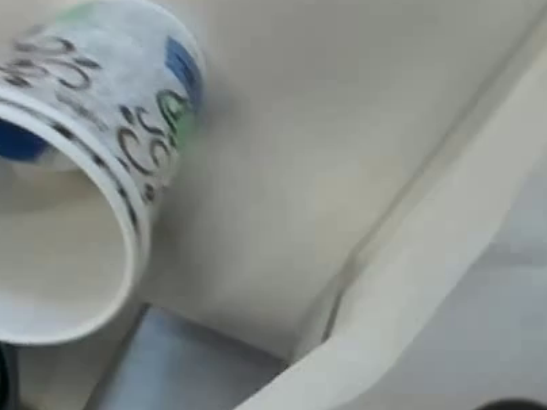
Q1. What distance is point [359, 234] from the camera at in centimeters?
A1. 43.9

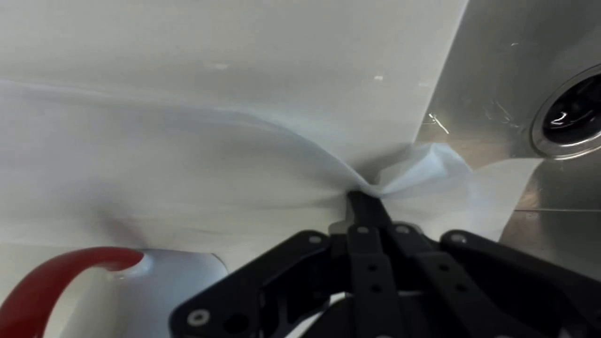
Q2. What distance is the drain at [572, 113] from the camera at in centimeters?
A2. 36.2

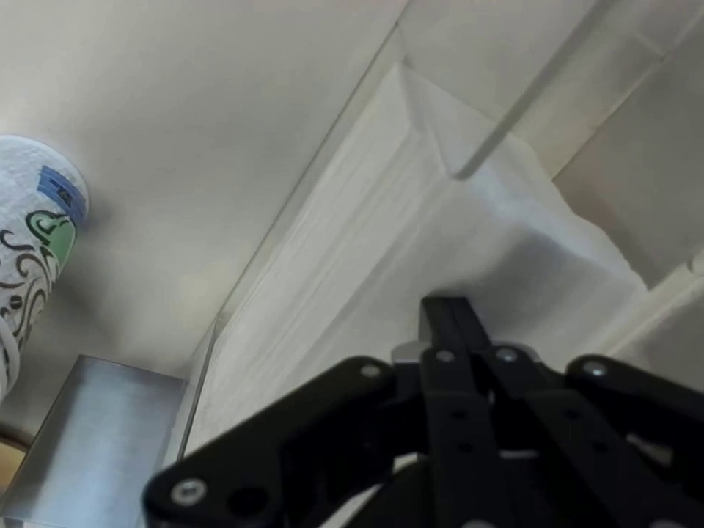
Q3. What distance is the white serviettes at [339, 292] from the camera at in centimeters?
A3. 17.6

